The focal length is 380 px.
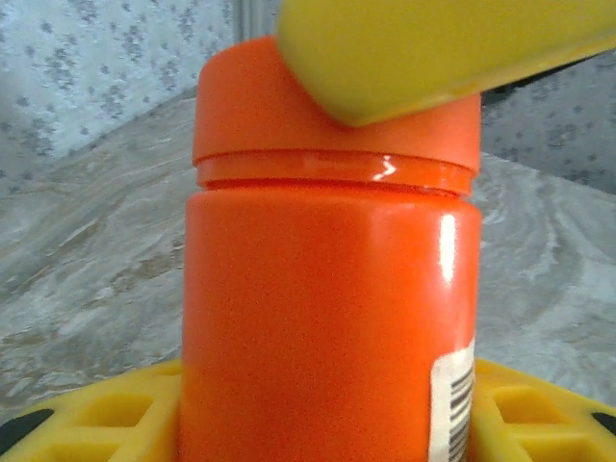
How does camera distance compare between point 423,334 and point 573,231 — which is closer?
point 423,334

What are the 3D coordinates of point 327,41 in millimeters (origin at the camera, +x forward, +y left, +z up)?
(39, -2, 20)

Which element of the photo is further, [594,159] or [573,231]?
[594,159]

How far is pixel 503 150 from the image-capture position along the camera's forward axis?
659 millimetres

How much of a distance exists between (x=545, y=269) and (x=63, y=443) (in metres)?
0.489

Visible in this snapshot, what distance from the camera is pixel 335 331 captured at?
48 millimetres

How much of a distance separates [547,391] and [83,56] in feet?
1.898

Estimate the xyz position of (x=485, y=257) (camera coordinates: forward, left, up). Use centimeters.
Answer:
(43.7, -20.1, -3.0)

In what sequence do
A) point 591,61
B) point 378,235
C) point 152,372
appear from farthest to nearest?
point 591,61 → point 152,372 → point 378,235

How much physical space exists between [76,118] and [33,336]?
30.6 cm

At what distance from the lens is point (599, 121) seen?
1.878 ft

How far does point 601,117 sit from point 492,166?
0.176m

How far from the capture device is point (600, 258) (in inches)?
17.96

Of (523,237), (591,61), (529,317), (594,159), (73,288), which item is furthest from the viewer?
(594,159)

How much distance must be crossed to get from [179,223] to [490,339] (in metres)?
0.345

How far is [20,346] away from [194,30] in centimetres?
54.0

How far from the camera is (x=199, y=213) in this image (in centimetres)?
5.5

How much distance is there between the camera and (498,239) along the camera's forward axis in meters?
0.464

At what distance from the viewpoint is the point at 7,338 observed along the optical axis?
0.311m

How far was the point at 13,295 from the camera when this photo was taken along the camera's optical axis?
0.339 meters

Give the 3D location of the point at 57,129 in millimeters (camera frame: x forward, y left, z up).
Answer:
(474, 324, 130)

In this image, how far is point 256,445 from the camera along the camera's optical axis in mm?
51
